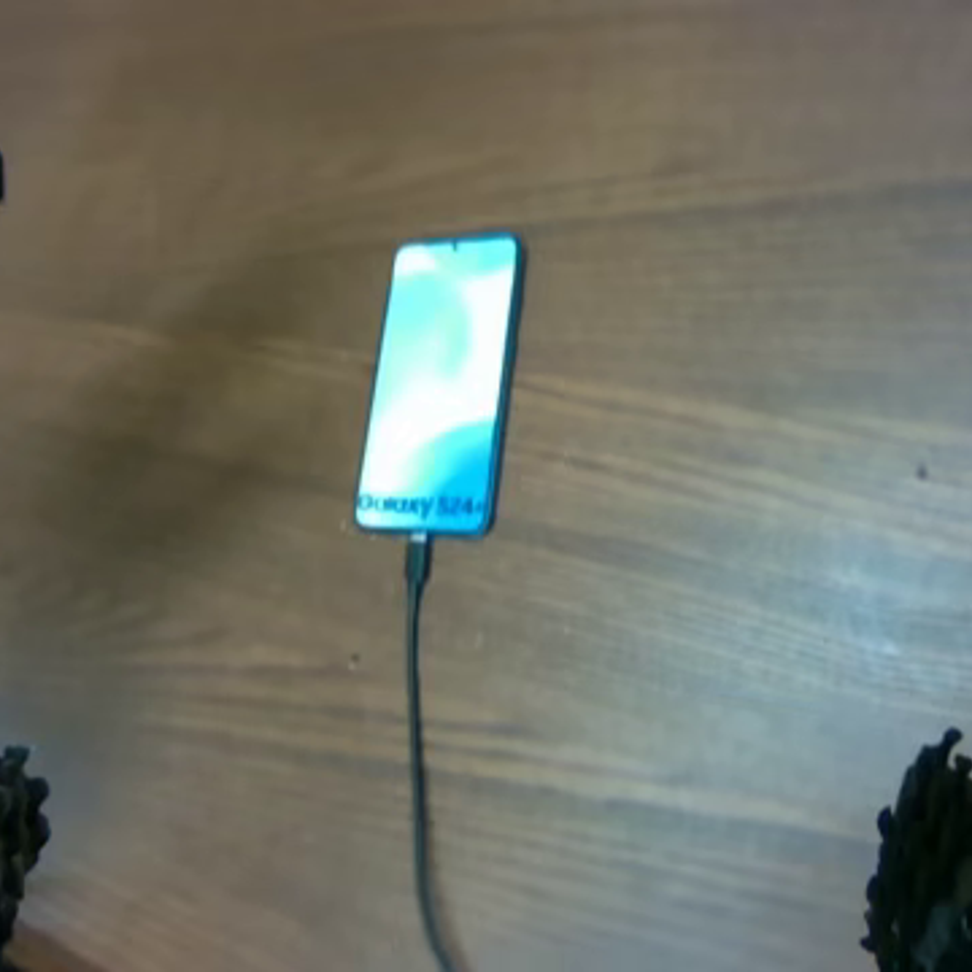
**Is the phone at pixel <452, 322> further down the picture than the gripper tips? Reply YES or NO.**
NO

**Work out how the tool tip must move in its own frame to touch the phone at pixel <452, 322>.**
0.5 in left, then 1.7 in down, then 14.8 in forward

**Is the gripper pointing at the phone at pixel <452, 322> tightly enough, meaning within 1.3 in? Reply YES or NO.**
NO

